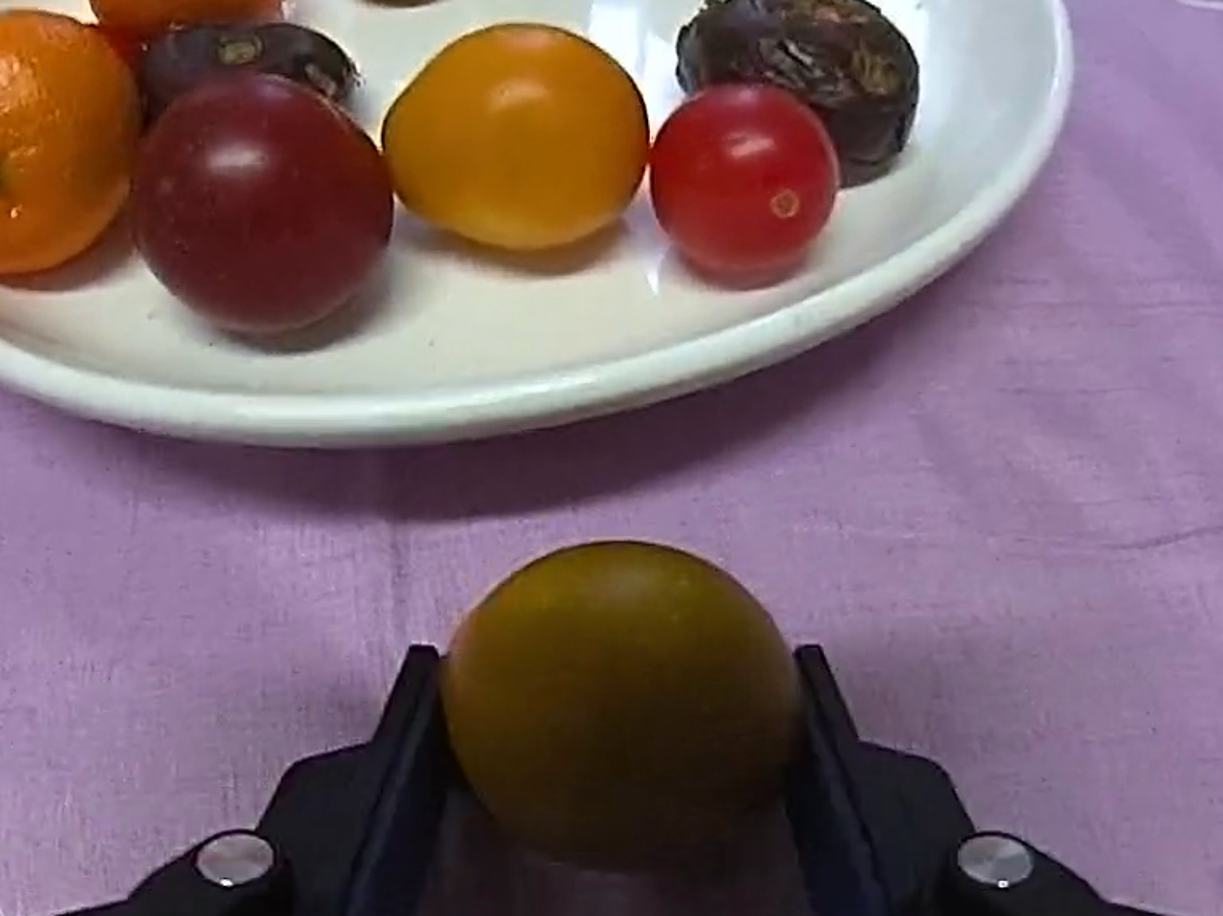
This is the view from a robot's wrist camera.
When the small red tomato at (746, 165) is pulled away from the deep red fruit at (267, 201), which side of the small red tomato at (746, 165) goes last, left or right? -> Left
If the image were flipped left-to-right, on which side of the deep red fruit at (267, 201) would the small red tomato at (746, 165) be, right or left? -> Left
